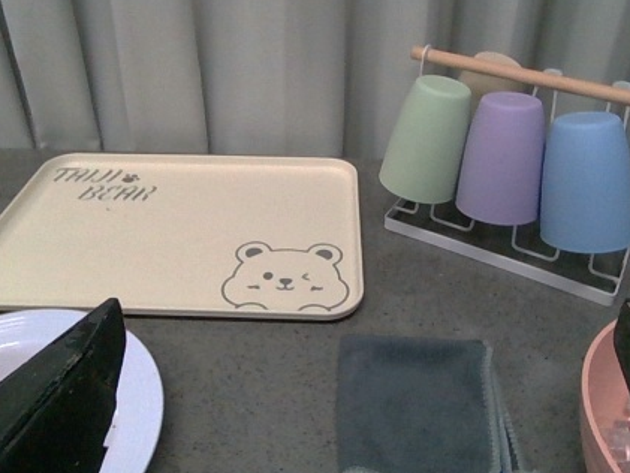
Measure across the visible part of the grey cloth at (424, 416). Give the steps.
Actual size ≈ 12.2 cm
Endpoints: (337, 416), (508, 416)
Size in pixels = 508 - 337 = 171 px
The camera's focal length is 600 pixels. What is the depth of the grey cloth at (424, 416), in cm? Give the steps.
Distance from the camera = focal length × actual size / size in pixels = 600 × 12.2 / 171 = 42.8 cm
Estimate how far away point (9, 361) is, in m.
0.448
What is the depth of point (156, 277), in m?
0.571
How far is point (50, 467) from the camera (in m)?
0.077
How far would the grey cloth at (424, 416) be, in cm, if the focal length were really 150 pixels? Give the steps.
Distance from the camera = focal length × actual size / size in pixels = 150 × 12.2 / 171 = 10.7 cm
